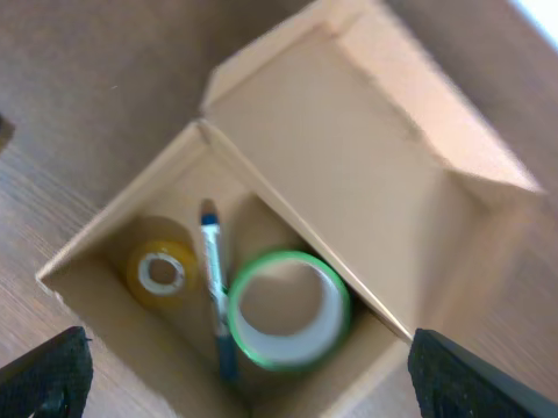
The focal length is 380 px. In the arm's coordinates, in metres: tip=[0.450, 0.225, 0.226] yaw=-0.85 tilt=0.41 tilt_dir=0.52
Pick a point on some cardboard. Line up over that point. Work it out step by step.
Cardboard: pixel (348, 161)
Going straight down, the gripper lands at: (230, 240)
Error right in the picture ≈ 0.079 m
Error up in the picture ≈ 0.062 m
Picture right, in the arm's axes = (cos(yaw), sin(yaw)) = (cos(-0.85), sin(-0.85)) = (0.660, -0.751)
Picture up, in the arm's axes = (-sin(yaw), cos(yaw)) = (0.751, 0.660)
Move = error right × picture right + error up × picture up = 0.079 × (0.660, -0.751) + 0.062 × (0.751, 0.660) = (0.099, -0.018) m
New position = tip + move = (0.450, 0.225) + (0.099, -0.018) = (0.549, 0.207) m
Distance to move = √(0.099² + (-0.018)²) = 0.101 m
Already lined up (within 0.02 m)? 0.101 ≥ 0.02, so no
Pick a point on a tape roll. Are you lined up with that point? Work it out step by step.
Tape roll: pixel (292, 352)
Going straight down, the gripper lands at: (230, 240)
Error right in the picture ≈ 0.050 m
Error up in the picture ≈ -0.087 m
Picture right, in the arm's axes = (cos(yaw), sin(yaw)) = (cos(-0.85), sin(-0.85)) = (0.660, -0.751)
Picture up, in the arm's axes = (-sin(yaw), cos(yaw)) = (0.751, 0.660)
Move = error right × picture right + error up × picture up = 0.050 × (0.660, -0.751) + (-0.087) × (0.751, 0.660) = (-0.032, -0.095) m
New position = tip + move = (0.450, 0.225) + (-0.032, -0.095) = (0.418, 0.130) m
Distance to move = √((-0.032)² + (-0.095)²) = 0.100 m
Lined up (within 0.02 m)? 0.100 ≥ 0.02, so no
